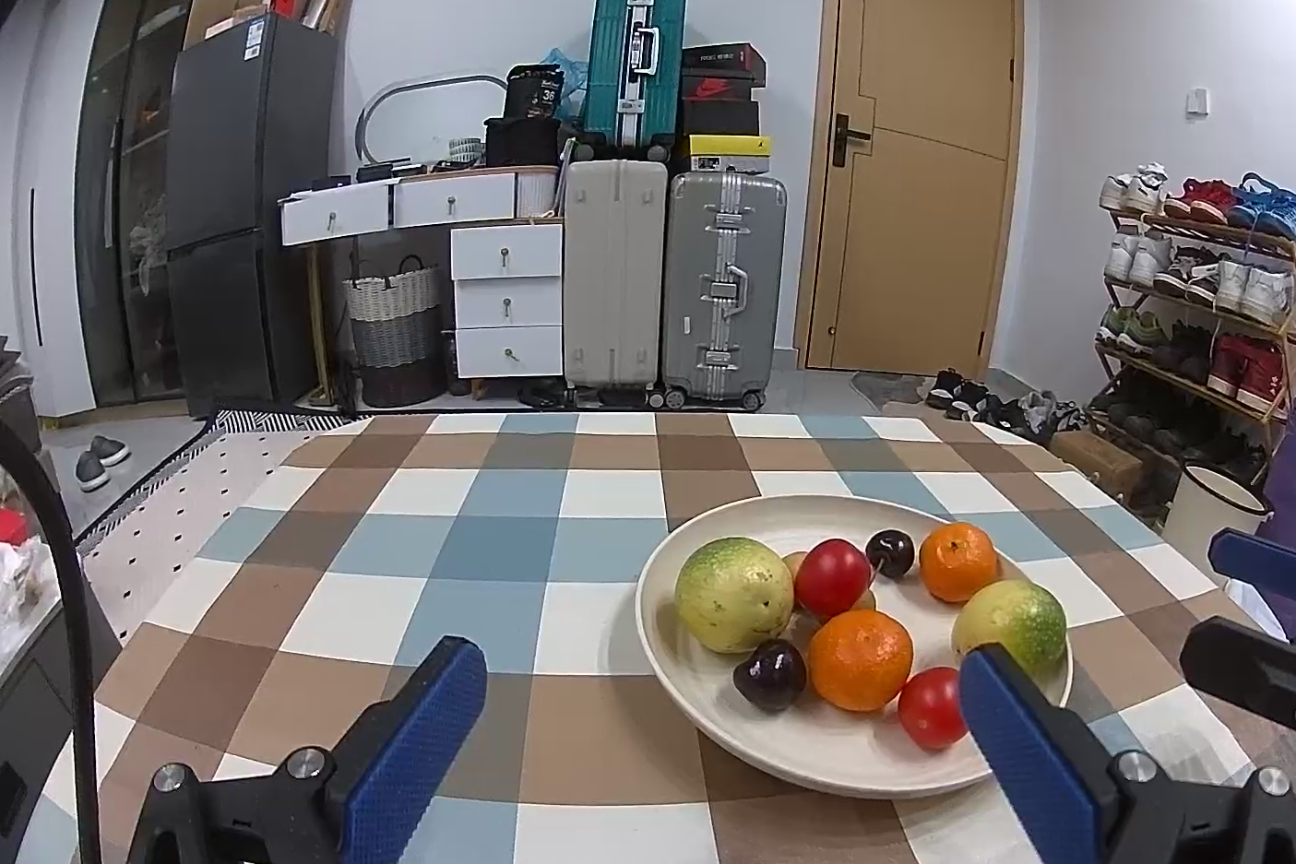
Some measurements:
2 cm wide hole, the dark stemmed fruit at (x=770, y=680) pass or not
No
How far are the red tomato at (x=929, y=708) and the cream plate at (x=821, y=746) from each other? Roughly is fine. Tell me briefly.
It's about 5 cm.
